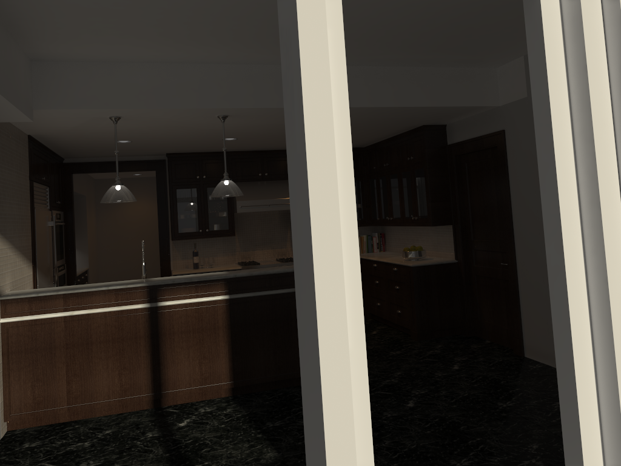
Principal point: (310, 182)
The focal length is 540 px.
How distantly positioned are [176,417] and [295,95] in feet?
13.1

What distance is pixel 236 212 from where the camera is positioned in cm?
768

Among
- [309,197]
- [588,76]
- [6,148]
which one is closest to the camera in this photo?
[309,197]

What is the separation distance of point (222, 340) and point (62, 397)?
135 cm

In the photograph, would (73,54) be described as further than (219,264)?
No

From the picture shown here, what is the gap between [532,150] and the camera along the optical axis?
520 centimetres

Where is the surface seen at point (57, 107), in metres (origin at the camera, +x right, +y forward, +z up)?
(-2.11, 4.47, 0.62)

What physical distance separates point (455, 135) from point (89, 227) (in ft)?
22.2

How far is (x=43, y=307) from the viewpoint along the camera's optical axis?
4.40 metres

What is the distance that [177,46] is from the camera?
431 centimetres

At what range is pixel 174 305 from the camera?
15.3 ft

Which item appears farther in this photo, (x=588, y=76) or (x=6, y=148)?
(x=6, y=148)

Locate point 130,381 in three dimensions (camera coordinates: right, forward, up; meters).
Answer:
(-1.53, 4.54, -1.69)

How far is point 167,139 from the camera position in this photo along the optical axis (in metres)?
6.42

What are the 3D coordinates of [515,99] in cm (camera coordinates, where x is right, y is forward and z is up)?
(207, 540, 84)

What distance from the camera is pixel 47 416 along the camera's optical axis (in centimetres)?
441

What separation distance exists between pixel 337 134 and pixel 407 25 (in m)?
3.27

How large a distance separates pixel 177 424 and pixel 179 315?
88cm

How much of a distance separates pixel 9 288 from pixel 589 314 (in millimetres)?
4652

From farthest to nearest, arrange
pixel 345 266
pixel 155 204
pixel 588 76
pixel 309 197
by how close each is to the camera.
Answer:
1. pixel 155 204
2. pixel 588 76
3. pixel 345 266
4. pixel 309 197

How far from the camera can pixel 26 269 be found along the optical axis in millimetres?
5202

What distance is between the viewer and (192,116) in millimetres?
5148

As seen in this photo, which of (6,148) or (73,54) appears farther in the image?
(6,148)
